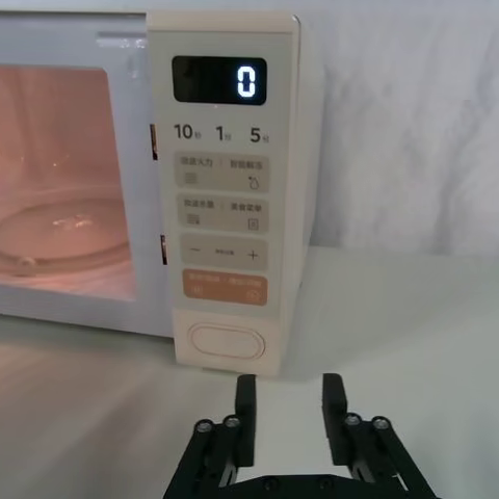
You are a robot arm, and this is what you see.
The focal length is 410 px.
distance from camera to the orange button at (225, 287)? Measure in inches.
Estimated at 10.9 inches.

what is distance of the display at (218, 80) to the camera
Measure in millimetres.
That's 220 millimetres.

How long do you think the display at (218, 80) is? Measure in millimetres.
around 52 millimetres

